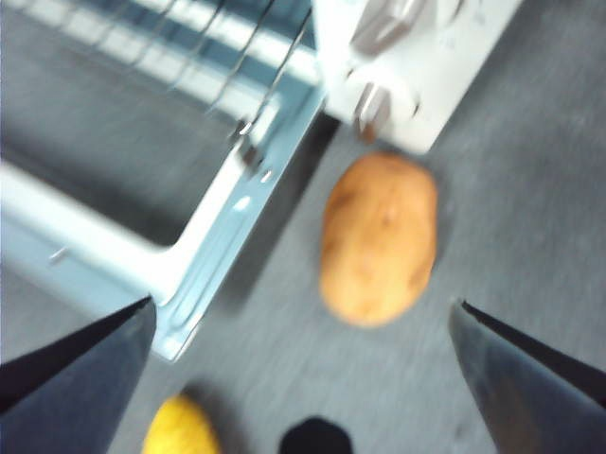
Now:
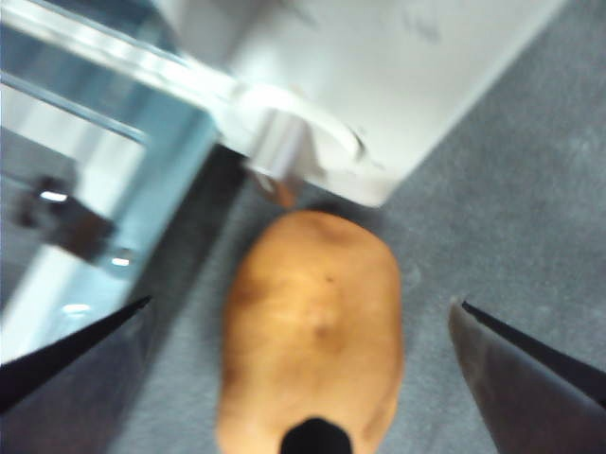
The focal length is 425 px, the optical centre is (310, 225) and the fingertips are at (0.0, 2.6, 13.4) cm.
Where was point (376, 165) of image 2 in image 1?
[425, 119]
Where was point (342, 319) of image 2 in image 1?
[399, 214]
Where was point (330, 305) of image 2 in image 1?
[392, 205]
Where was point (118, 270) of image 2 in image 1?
[264, 182]
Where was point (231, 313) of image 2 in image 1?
[331, 210]
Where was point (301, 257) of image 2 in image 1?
[375, 178]
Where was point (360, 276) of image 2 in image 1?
[411, 191]
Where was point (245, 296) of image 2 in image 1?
[340, 199]
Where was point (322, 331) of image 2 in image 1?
[386, 221]
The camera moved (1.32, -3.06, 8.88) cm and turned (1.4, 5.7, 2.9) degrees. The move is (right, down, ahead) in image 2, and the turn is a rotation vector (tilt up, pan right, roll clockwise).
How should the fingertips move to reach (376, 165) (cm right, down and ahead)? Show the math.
Same point in image 1: (425, 119)
Lens distortion: small
Corrected for the turn = (425, 119) rotated by (-1.4, -5.7, -2.9) degrees = (375, 128)
Parallax in y = 128 - 165 = -37 px
Pixels from centre = 128 - 225 = -97 px
Depth = (focal length × move down - pixels from centre × move ahead) / parallax = (425 × (-3.06) - (-97) × 8.88) / (-37) = (-1300.5 - (-861.36)) / (-37) = -439.14 / (-37) = 11.9 cm
Right of the camera = (x - centre x) × depth / focal length = (376 - 310) × 11.9 / 425 = 1.8 cm
Down from the camera = (y - centre y) × depth / focal length = (165 - 225) × 11.9 / 425 = -1.7 cm
From the fingertips = (right, down, depth) - fingertips = (1.8, -1.7, 11.9) - (0.0, 2.6, 13.4) = (1.8, -4.3, -1.5) cm
Between the fingers? no
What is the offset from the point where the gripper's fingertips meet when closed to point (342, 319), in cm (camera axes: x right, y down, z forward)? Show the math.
Same point in image 1: (399, 214)
Lens distortion: small
Corrected for the turn = (399, 214) rotated by (-1.4, -5.7, -2.9) degrees = (355, 221)
Parallax in y = 221 - 319 = -98 px
Pixels from centre = 221 - 225 = -4 px
Depth = (focal length × move down - pixels from centre × move ahead) / parallax = (425 × (-3.06) - (-4) × 8.88) / (-98) = (-1300.5 - (-35.52)) / (-98) = -1264.98 / (-98) = 12.9 cm
Right of the camera = (x - centre x) × depth / focal length = (342 - 310) × 12.9 / 425 = 1.0 cm
Down from the camera = (y - centre y) × depth / focal length = (319 - 225) × 12.9 / 425 = 2.9 cm
From the fingertips = (right, down, depth) - fingertips = (1.0, 2.9, 12.9) - (0.0, 2.6, 13.4) = (1.0, 0.3, -0.5) cm
Between the fingers? yes
